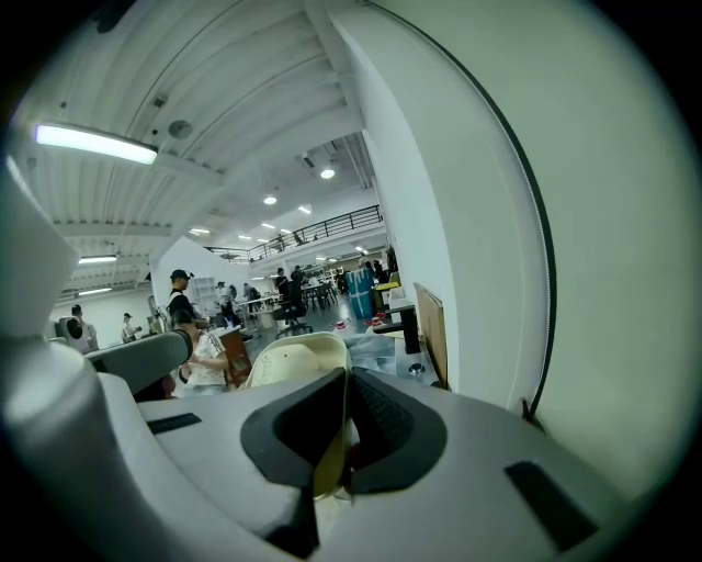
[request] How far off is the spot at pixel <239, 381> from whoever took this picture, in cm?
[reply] 184.0 cm
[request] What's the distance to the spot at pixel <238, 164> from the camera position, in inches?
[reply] 65.3 in
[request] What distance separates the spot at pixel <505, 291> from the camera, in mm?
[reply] 269 mm
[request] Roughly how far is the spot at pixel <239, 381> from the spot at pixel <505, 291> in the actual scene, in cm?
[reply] 280.1 cm
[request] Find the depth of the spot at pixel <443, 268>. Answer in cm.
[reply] 34.2 cm
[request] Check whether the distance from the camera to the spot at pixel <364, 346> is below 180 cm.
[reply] yes
